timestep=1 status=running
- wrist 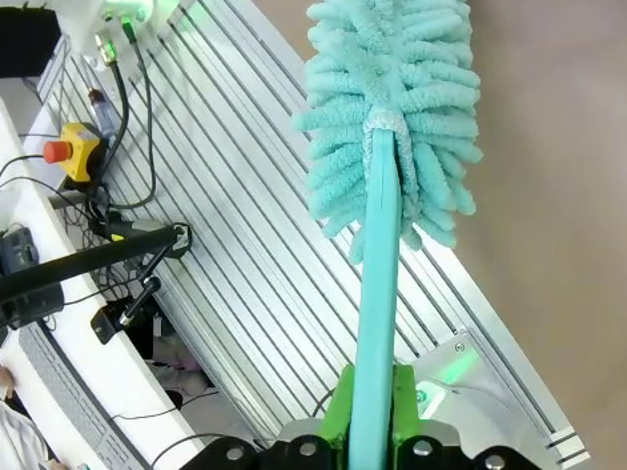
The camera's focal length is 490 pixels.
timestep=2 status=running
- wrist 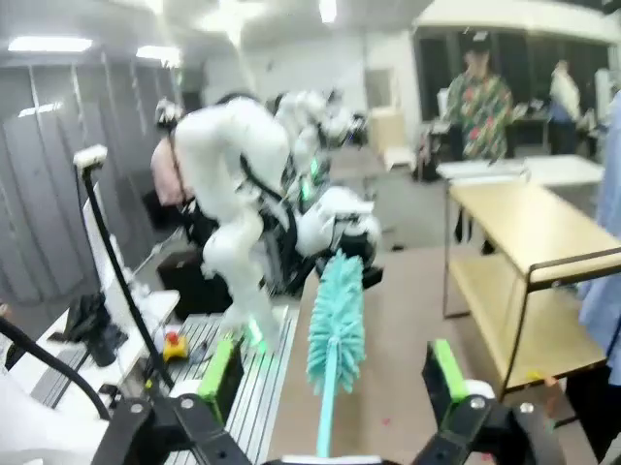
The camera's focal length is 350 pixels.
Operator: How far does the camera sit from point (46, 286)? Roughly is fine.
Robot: It's roughly 248 centimetres from the lens.
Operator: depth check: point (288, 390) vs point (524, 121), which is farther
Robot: Point (524, 121) is the farther one.
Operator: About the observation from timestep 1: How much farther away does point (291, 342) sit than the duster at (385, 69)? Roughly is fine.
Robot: Point (291, 342) sits 49 centimetres further back.
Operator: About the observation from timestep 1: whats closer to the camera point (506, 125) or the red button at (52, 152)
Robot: Point (506, 125) is closer.
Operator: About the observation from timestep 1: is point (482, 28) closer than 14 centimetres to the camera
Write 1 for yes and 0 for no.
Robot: 0
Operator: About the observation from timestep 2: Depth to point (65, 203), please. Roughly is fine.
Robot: Roughly 279 centimetres from the viewpoint.
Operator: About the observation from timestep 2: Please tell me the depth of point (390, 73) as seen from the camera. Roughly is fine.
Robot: Point (390, 73) sits about 404 centimetres away.
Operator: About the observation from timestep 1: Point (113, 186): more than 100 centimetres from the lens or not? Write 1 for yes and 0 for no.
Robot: 0
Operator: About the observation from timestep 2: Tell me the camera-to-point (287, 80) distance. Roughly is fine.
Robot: Roughly 425 centimetres from the viewpoint.
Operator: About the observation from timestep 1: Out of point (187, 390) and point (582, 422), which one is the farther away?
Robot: I think point (187, 390).
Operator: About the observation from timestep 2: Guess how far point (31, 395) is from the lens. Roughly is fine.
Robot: About 80 centimetres.
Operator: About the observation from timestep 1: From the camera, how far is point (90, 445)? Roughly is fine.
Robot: It's about 83 centimetres away.
